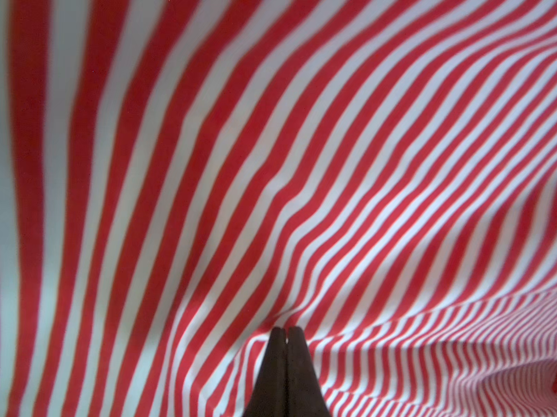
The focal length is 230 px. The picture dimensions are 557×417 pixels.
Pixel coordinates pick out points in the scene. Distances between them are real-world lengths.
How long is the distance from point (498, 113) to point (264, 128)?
84mm

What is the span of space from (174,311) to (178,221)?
4.0 centimetres

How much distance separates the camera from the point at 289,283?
10.4 centimetres

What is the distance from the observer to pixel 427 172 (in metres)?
0.088

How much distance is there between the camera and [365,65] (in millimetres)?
69

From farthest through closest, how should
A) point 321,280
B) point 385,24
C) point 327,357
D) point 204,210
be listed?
point 327,357 > point 321,280 > point 204,210 > point 385,24

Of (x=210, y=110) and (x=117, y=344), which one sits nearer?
(x=210, y=110)

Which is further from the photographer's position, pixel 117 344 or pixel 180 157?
pixel 117 344

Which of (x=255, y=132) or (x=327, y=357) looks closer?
(x=255, y=132)

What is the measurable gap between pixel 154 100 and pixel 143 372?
0.364 feet

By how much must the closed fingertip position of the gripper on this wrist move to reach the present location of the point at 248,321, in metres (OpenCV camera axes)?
(-0.017, -0.003, 0.012)

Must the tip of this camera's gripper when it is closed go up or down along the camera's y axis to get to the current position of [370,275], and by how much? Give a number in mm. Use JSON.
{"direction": "up", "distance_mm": 20}

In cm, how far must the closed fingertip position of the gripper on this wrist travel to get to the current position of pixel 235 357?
3.3

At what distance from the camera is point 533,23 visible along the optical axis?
0.068 metres

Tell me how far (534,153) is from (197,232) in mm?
132

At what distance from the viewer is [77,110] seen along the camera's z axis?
0.210 ft

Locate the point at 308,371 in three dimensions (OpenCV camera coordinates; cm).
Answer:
(0.9, 4.5, 6.9)

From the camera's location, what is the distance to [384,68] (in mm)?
70

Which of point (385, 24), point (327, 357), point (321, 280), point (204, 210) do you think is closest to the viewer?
point (385, 24)

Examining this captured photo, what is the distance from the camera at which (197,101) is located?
0.071m

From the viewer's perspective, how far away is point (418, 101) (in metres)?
0.076

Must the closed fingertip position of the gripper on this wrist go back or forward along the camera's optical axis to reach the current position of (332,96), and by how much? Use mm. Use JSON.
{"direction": "back", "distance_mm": 21}

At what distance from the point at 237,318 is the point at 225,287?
0.016m

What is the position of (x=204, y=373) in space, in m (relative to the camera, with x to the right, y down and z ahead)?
(-0.035, 0.074, 0.114)

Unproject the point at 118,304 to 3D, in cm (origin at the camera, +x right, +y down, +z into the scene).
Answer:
(-6.2, 3.5, 9.4)

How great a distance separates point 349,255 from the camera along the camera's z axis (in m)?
0.106
